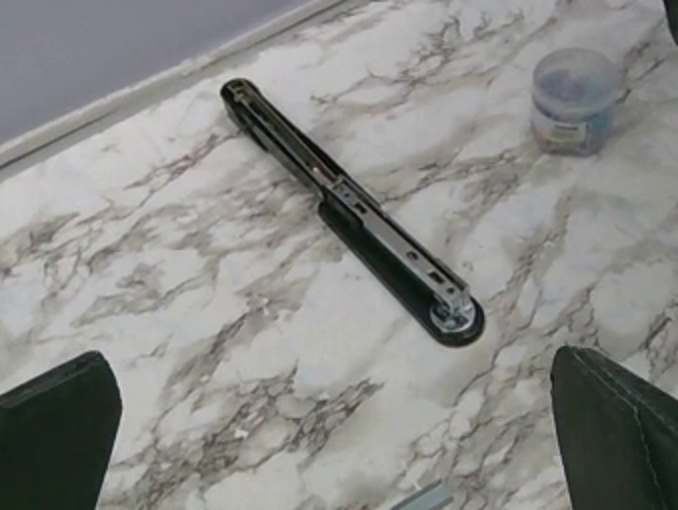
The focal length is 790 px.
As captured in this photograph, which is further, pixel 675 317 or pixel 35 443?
pixel 675 317

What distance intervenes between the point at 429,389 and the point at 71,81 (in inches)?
15.82

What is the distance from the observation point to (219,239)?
0.573 meters

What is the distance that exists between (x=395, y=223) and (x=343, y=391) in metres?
0.120

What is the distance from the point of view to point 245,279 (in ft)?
1.801

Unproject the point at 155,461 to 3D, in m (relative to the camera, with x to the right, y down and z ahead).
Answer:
(-0.112, 0.126, 0.481)

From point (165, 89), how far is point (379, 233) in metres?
0.270

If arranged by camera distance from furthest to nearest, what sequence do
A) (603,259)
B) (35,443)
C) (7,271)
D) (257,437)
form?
1. (7,271)
2. (603,259)
3. (257,437)
4. (35,443)

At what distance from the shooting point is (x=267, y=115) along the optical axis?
1.972 ft

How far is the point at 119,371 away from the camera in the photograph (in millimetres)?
521

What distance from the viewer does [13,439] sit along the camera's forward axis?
0.348 feet

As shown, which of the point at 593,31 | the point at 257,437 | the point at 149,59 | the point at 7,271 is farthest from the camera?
the point at 149,59

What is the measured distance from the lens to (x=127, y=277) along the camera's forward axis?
56.5 centimetres

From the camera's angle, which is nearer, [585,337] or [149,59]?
[585,337]

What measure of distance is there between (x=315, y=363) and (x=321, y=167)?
0.146 meters

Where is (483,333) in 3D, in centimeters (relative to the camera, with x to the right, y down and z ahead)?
(9.2, 5.0, 49.8)

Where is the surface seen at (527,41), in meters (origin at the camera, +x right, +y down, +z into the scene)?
(0.157, -0.178, 0.648)

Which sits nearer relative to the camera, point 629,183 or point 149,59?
point 629,183

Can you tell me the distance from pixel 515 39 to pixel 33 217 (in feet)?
1.355

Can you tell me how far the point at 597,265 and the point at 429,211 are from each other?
122mm

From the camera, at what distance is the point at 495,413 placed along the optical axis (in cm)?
46.7

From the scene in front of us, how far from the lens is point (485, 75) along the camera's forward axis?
631 mm

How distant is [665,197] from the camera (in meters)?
0.539
